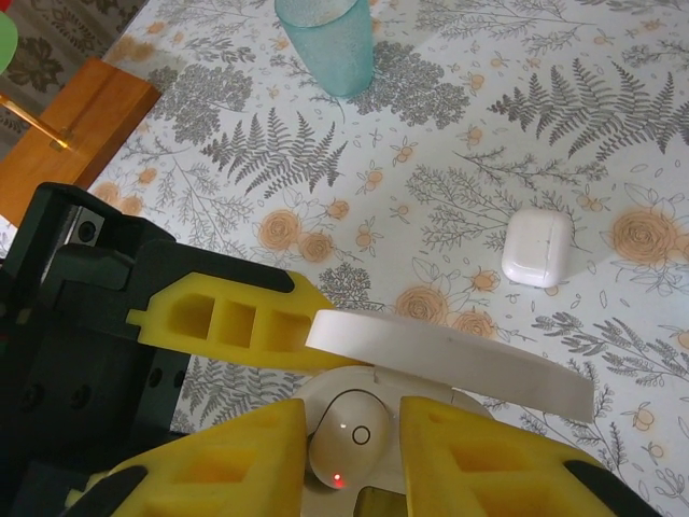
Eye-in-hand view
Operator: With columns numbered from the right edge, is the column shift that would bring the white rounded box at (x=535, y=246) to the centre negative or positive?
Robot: positive
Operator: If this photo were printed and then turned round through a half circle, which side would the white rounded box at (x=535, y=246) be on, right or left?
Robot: left
